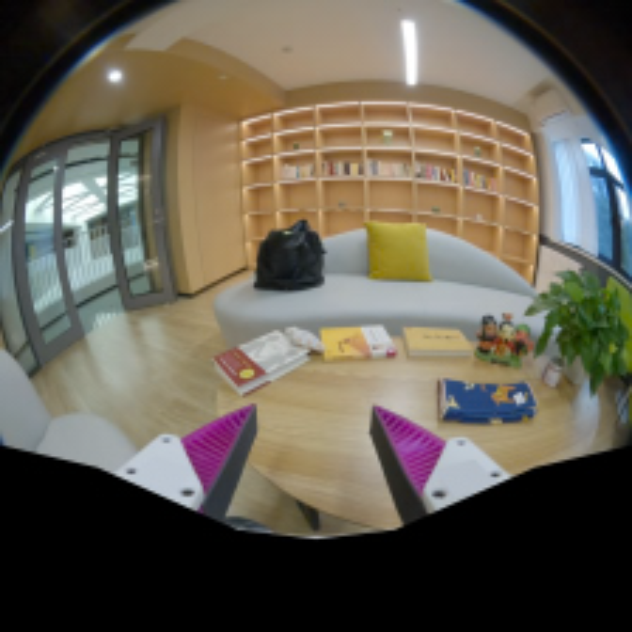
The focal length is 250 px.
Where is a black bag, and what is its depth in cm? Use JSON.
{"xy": [289, 258], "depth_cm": 121.0}
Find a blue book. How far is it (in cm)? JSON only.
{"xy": [486, 402], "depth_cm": 42.8}
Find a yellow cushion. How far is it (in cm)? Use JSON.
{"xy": [399, 252], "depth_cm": 142.1}
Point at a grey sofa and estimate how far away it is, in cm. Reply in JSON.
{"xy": [368, 292], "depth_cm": 127.4}
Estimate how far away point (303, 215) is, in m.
2.987
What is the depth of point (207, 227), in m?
2.449
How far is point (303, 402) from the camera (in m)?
0.512
